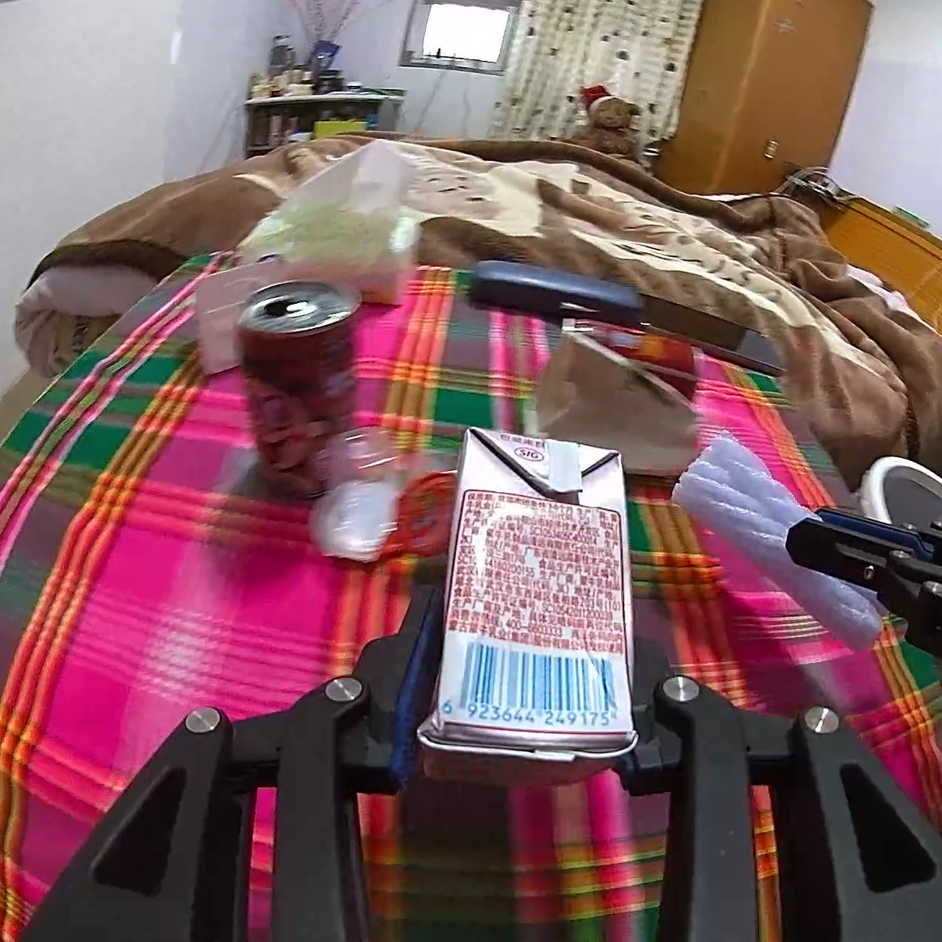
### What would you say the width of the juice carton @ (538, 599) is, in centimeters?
roughly 3.4 centimeters

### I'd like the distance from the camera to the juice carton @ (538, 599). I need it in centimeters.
Looks like 8.5 centimeters.

